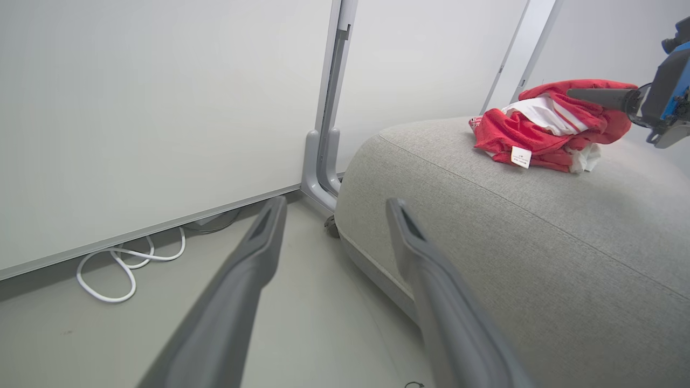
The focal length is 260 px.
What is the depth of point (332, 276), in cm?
59.6
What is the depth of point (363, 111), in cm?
80.8
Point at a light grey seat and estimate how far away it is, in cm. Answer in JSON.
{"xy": [564, 244], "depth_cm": 28.6}
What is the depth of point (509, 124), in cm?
38.2
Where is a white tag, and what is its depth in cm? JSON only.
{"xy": [521, 155], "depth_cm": 35.8}
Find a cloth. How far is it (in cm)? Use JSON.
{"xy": [552, 124], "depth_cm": 36.6}
